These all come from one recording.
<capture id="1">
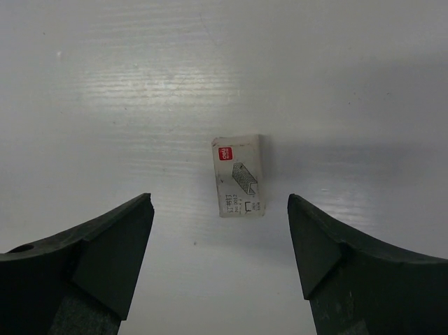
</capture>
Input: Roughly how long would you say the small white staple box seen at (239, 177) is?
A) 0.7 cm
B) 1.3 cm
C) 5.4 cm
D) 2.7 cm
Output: C
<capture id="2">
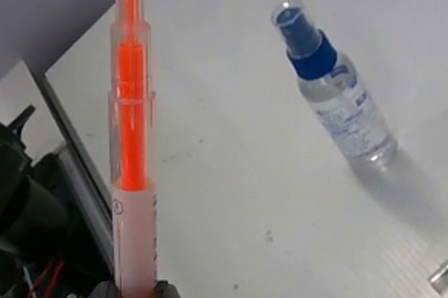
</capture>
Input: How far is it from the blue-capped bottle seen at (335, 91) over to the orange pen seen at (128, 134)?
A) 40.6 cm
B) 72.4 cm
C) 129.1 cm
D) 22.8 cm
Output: D
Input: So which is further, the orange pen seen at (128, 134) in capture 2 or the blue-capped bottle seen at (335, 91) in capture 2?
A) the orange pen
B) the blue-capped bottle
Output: B
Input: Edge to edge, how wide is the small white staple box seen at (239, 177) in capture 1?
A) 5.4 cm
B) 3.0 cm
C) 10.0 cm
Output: B
